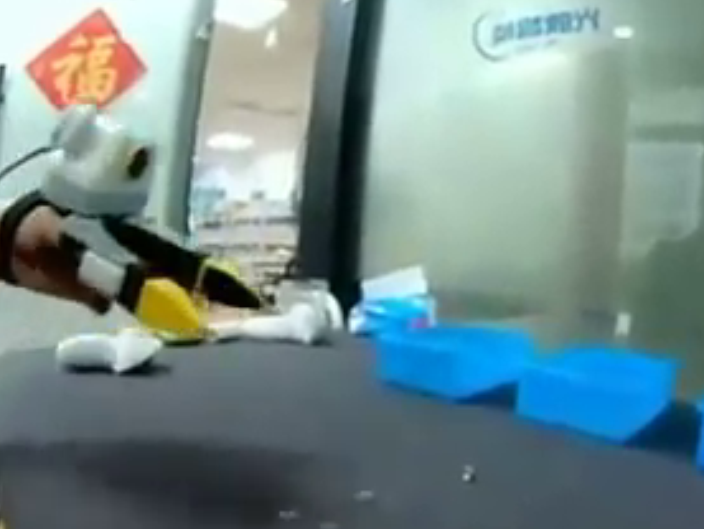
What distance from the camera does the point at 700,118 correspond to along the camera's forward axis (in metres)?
0.574

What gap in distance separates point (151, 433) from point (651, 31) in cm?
76.9

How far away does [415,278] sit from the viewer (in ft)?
2.870

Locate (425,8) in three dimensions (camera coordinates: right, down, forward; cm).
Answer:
(12.1, -50.8, 97.4)

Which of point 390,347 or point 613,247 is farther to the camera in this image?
point 613,247

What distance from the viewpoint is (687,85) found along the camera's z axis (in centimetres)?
58.7

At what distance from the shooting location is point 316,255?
1.104m

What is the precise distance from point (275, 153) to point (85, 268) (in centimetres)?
124.5

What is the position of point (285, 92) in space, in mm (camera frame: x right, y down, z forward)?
(-203, -492, 1492)

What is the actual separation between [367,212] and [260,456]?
76.9 cm

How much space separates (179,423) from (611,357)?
1.425ft

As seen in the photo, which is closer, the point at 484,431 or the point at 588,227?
the point at 484,431

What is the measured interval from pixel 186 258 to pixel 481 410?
11.63 inches

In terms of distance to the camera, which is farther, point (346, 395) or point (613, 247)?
point (613, 247)

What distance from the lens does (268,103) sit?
1562 mm

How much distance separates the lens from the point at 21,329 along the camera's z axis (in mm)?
1540

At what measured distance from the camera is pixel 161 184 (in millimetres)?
1800

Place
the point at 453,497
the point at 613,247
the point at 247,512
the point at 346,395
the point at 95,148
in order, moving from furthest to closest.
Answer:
the point at 613,247 → the point at 346,395 → the point at 95,148 → the point at 453,497 → the point at 247,512

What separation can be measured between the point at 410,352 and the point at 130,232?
0.304 m

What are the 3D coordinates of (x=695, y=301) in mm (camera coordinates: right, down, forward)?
(429, 36, 579)

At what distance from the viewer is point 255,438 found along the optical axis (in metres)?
0.389

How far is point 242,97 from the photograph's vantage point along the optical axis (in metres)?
1.673

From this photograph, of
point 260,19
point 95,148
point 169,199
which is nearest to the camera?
point 95,148
